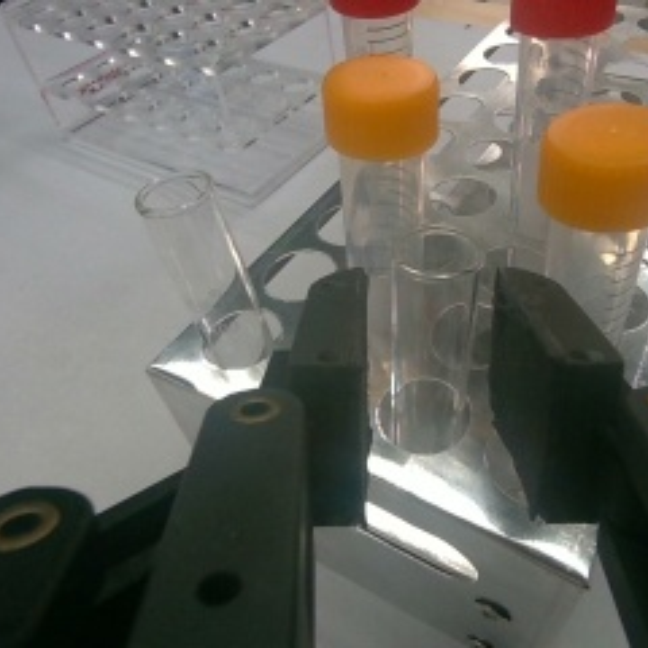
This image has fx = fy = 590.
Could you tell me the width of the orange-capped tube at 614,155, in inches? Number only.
0.7

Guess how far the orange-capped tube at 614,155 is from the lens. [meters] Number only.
0.084

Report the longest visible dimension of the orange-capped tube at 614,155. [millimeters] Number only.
30

